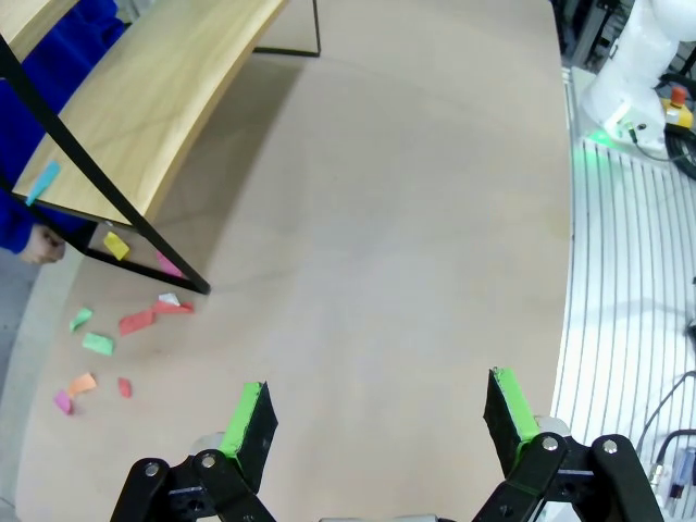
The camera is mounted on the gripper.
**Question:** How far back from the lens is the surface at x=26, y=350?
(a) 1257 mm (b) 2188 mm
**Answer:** a

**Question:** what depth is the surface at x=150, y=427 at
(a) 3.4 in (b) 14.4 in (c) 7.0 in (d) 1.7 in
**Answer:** b

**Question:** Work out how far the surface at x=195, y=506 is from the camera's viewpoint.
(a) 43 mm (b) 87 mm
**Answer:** b

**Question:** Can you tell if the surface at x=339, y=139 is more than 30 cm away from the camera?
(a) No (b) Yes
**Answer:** b

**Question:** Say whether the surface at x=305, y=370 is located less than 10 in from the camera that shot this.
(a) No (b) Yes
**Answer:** a

